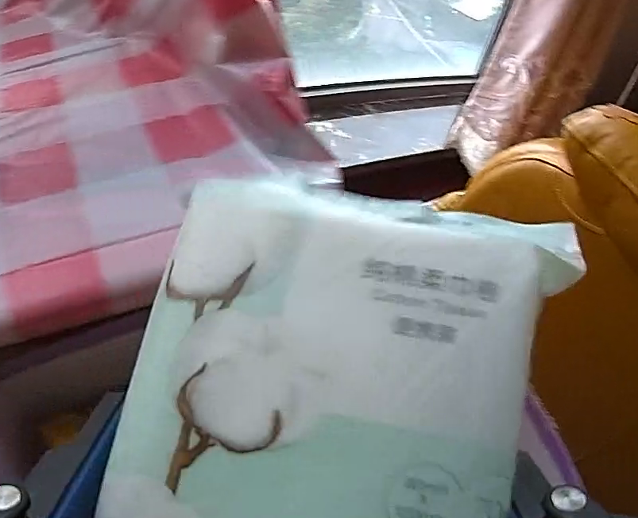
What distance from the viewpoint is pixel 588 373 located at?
0.504m

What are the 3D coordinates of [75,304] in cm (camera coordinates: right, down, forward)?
(-12.9, 2.4, 23.7)

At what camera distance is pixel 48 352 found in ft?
0.809

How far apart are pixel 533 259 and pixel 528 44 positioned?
1.076 meters

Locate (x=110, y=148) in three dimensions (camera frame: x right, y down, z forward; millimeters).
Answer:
(-144, -79, 315)

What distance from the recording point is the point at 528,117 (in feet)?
3.460

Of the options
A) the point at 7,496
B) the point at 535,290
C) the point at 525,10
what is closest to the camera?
the point at 7,496

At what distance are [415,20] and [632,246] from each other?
3.641 feet

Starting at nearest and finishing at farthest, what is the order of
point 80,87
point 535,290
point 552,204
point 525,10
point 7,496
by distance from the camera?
1. point 7,496
2. point 535,290
3. point 80,87
4. point 552,204
5. point 525,10

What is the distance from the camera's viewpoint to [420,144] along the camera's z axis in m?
1.301

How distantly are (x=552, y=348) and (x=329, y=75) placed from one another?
1.055 meters

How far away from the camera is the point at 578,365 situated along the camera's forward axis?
514mm

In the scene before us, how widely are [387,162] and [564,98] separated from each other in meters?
0.483

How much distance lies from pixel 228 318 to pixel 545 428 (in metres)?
0.260

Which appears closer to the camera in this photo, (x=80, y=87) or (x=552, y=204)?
(x=80, y=87)

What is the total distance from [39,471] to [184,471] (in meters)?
0.030

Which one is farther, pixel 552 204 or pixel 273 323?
pixel 552 204

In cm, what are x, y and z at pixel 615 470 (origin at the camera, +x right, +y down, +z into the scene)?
(37.7, 25.9, 49.1)

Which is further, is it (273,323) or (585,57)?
(585,57)

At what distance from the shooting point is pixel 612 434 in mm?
487

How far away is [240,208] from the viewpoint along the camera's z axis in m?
0.102

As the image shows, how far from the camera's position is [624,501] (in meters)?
0.482

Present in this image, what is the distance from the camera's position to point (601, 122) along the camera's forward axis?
17.22 inches
